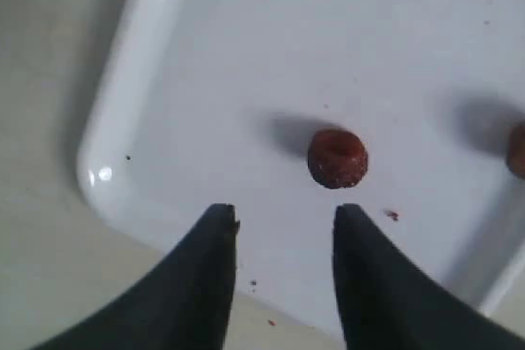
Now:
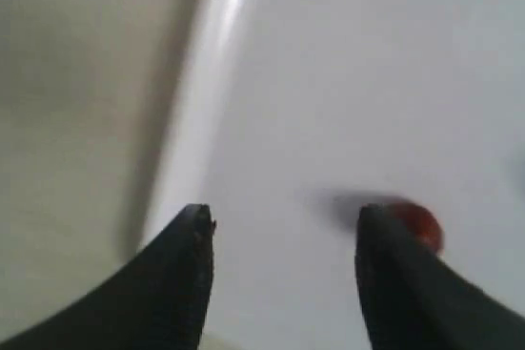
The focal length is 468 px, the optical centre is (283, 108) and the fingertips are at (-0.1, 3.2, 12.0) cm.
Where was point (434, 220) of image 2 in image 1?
[362, 145]
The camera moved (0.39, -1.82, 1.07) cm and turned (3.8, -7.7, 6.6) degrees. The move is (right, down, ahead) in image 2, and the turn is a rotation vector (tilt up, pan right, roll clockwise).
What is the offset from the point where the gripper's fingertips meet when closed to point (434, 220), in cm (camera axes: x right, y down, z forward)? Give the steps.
Match in image 1: (362, 145)
Lens distortion: small
Without the rotation = (362, 145) rotated by (-3.8, 7.7, -6.6) degrees = (435, 165)
Shift in y = 165 − 220 = -55 px
Pixels from centre = 165 − 108 = 57 px
Depth = (focal length × move down − pixels from centre × move ahead) ÷ shift = (468 × (-1.82) − 57 × 1.07) ÷ (-55) = (-851.76 − 60.99) ÷ (-55) = -912.75 ÷ (-55) = 16.6 cm
Right of the camera = (x − centre x) × depth ÷ focal length = (434 − 283) × 16.6 ÷ 468 = 5.4 cm
Down from the camera = (y − centre y) × depth ÷ focal length = (220 − 108) × 16.6 ÷ 468 = 4.0 cm
From the fingertips = (right, down, depth) − fingertips = (5.4, 4.0, 16.6) − (-0.1, 3.2, 12.0) = (5.5, 0.8, 4.6) cm
Between the fingers? no
